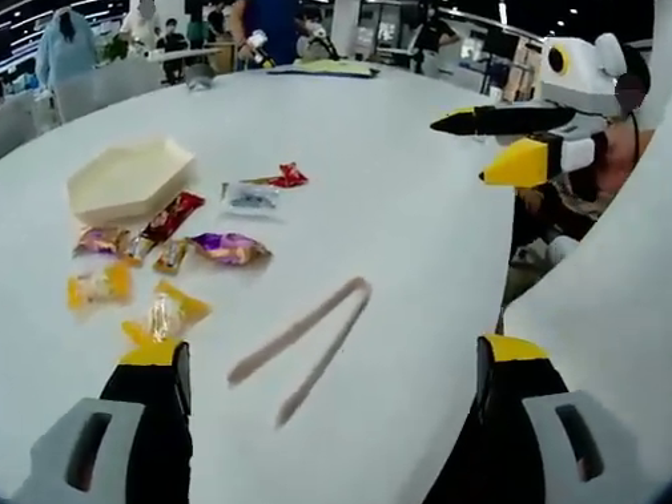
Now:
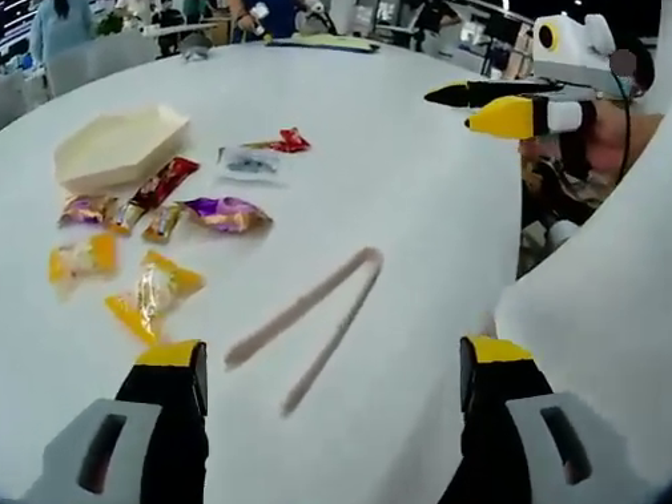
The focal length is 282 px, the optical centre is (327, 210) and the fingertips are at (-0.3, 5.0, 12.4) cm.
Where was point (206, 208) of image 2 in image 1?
[211, 242]
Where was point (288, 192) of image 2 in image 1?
[286, 227]
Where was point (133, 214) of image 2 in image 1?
[144, 246]
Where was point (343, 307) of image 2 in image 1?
[334, 331]
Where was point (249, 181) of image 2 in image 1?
[250, 216]
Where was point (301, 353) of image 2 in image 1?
[294, 371]
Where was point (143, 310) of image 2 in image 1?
[155, 333]
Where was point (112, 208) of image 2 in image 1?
[124, 240]
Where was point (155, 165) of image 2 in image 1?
[163, 200]
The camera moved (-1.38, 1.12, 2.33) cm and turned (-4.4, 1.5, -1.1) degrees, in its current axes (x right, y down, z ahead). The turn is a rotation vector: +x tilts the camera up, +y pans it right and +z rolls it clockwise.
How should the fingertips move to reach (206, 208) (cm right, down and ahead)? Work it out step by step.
Match in image 1: (211, 242)
Lens distortion: too large to triangulate
Estimated depth ≈ 22.4 cm
Right of the camera ≈ -10.2 cm
Down from the camera ≈ -0.2 cm
From the fingertips = (right, down, depth) - fingertips = (-10.2, -0.2, 22.4) - (-0.3, 5.0, 12.4) = (-9.9, -5.2, 10.0) cm
Would closing now pinch that exact spot? no
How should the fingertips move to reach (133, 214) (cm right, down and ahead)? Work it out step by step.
Match in image 1: (144, 246)
Lens distortion: too large to triangulate
Estimated depth ≈ 22.4 cm
Right of the camera ≈ -18.6 cm
Down from the camera ≈ 0.4 cm
From the fingertips = (right, down, depth) - fingertips = (-18.6, 0.4, 22.4) - (-0.3, 5.0, 12.4) = (-18.3, -4.6, 10.0) cm
Would closing now pinch that exact spot? no
